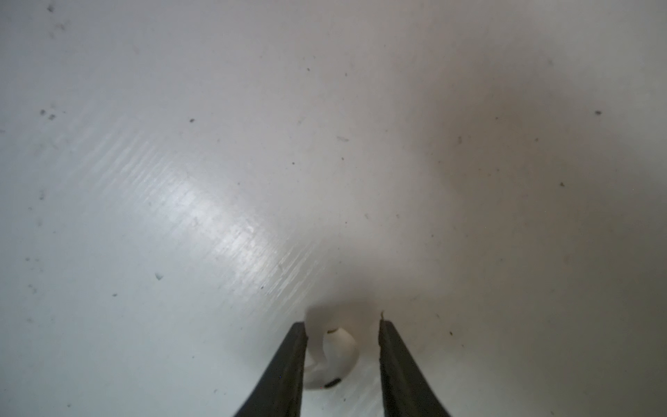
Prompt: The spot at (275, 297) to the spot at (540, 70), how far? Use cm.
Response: The straight-line distance between the spot at (275, 297) and the spot at (540, 70) is 14.2 centimeters.

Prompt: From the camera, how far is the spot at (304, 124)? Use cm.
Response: The camera is separated from the spot at (304, 124) by 9.1 centimeters.

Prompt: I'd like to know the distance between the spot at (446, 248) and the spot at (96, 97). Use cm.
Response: The Euclidean distance from the spot at (446, 248) to the spot at (96, 97) measures 14.7 centimeters.

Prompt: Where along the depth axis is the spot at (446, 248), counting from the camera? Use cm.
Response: The distance between the lens and the spot at (446, 248) is 10.2 centimeters.

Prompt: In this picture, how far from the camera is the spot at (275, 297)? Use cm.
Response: From the lens, the spot at (275, 297) is about 9.9 centimeters away.

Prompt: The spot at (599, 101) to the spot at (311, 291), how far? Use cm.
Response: The direct distance between the spot at (599, 101) and the spot at (311, 291) works out to 14.6 centimeters.

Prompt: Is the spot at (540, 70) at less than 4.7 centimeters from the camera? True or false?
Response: False

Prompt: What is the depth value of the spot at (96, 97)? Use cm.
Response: The z-distance from the camera to the spot at (96, 97) is 8.5 centimeters.

